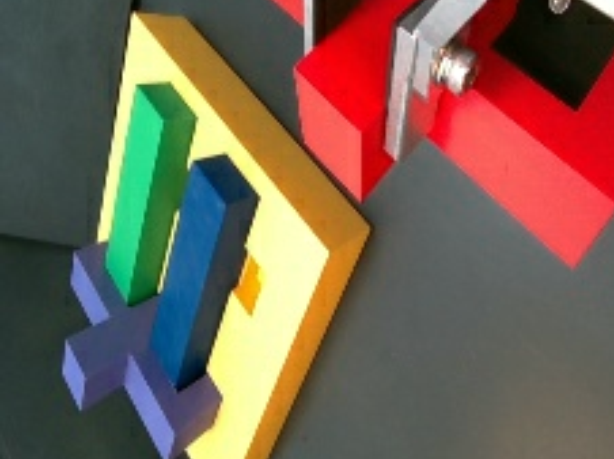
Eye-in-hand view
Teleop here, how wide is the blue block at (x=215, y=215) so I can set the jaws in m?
0.05

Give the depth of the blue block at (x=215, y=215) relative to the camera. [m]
0.27

